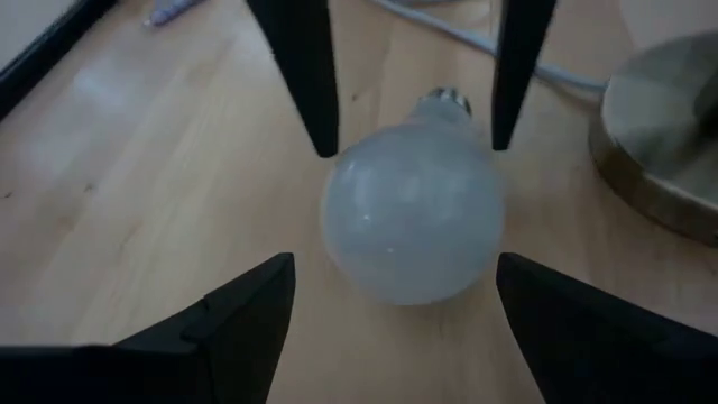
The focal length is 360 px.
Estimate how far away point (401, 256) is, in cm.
9.6
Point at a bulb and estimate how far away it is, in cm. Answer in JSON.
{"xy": [412, 201], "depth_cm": 9.5}
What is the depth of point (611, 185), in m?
0.139
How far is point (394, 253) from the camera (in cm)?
9.6
